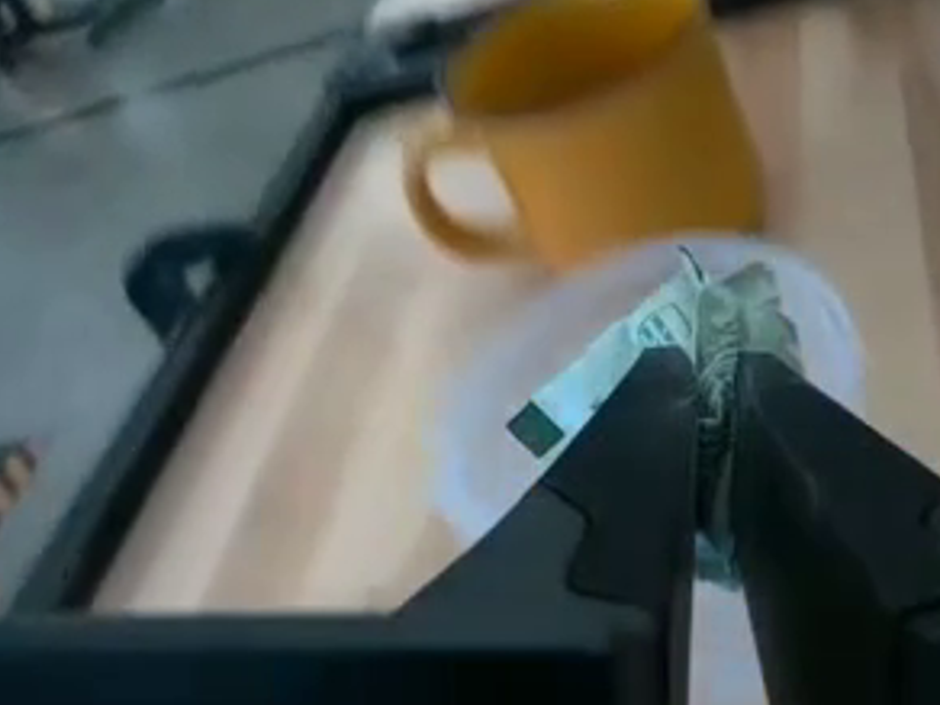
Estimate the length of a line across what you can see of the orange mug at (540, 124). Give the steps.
True size ≈ 12.8 cm
Endpoints: (408, 153), (729, 85)
Apparent size = √((729 - 408)² + (153 - 85)²) = 328 px
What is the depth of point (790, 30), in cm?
52.0
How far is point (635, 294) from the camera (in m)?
0.287
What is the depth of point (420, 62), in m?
0.619
